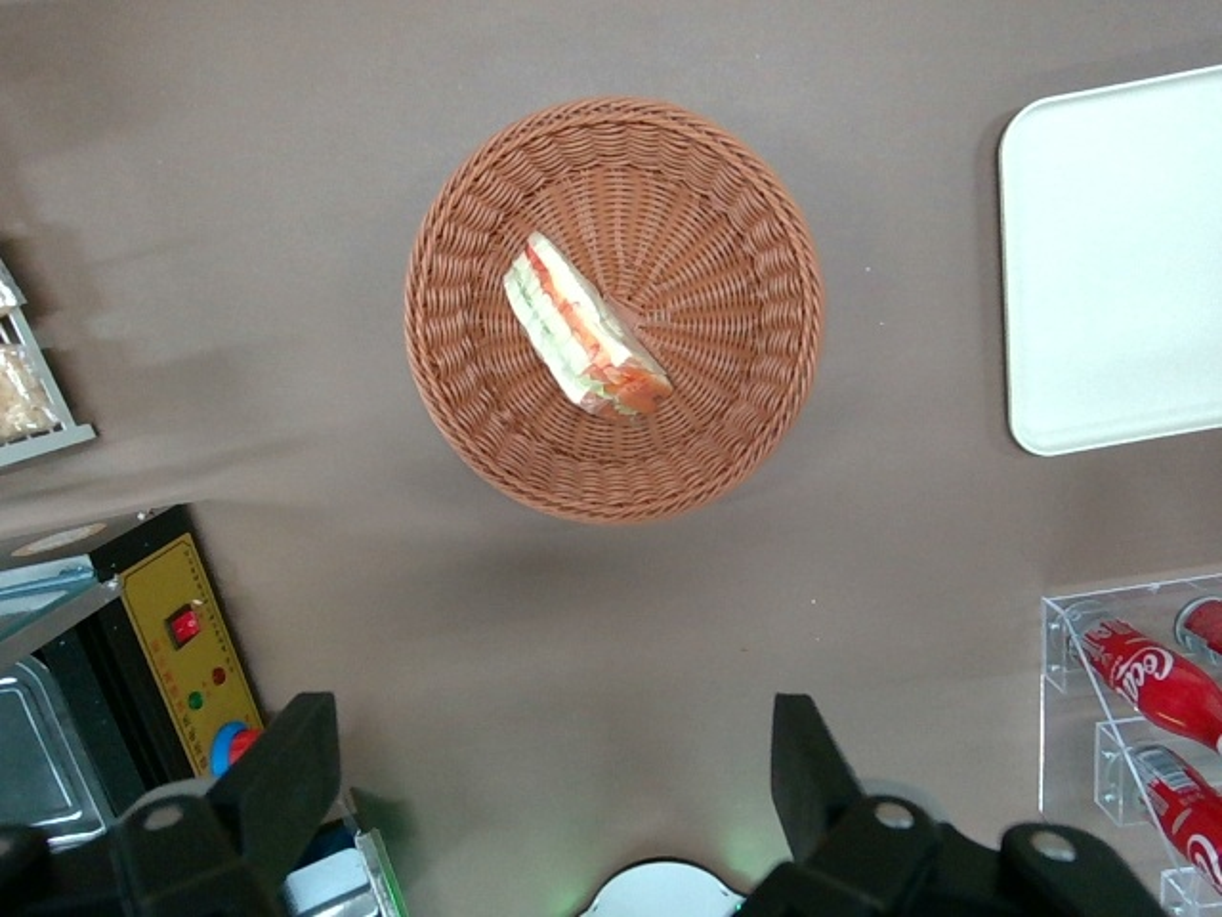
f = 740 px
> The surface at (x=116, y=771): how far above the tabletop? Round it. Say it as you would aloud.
Six inches
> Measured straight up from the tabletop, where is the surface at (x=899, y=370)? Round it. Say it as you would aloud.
Zero inches
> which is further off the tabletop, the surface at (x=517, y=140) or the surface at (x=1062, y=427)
The surface at (x=517, y=140)
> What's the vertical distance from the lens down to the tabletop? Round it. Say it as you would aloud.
Twenty-three inches
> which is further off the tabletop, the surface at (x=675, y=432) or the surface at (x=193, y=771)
The surface at (x=193, y=771)
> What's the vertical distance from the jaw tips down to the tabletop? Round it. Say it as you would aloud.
Seventeen inches
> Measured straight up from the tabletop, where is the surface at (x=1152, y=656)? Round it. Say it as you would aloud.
Four inches
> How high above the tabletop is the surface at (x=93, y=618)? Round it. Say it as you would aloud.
Five inches
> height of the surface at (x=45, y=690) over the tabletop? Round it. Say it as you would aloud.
Six inches
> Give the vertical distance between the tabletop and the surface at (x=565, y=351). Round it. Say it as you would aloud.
Four inches
